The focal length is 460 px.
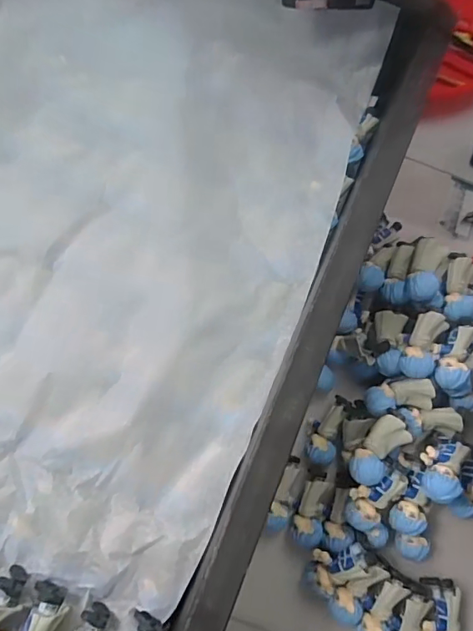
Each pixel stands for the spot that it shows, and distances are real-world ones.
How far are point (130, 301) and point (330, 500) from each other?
0.789 feet

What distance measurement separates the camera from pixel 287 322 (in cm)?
35.3

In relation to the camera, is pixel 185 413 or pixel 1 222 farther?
pixel 1 222

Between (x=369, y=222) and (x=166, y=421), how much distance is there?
0.640ft

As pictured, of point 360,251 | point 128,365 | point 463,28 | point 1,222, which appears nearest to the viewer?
point 360,251

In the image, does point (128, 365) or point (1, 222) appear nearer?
point (128, 365)

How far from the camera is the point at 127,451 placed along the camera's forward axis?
1.049 ft

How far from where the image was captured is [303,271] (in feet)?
1.18

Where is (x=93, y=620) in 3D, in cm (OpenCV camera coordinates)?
(-8.7, 18.6, 29.0)

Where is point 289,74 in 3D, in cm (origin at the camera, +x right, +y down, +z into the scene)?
(4.9, -21.8, 41.6)

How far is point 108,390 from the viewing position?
33.0 centimetres

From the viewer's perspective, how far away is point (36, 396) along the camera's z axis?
1.084ft

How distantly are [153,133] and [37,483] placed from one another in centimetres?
28.4

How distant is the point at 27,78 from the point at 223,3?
0.590 ft

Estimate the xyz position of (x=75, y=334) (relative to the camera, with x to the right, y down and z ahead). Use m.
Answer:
(-0.117, 0.013, 0.345)

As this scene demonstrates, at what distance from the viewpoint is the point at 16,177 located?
38.5 centimetres

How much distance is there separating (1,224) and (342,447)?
33.6 cm

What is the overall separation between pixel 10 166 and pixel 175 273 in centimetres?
16.6

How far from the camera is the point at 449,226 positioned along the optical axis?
0.49 meters

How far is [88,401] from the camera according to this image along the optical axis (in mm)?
328

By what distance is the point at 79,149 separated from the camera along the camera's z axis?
0.39 meters

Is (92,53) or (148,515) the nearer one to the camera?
(148,515)

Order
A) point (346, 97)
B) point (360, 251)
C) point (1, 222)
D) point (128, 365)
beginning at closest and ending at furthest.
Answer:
point (360, 251)
point (128, 365)
point (1, 222)
point (346, 97)
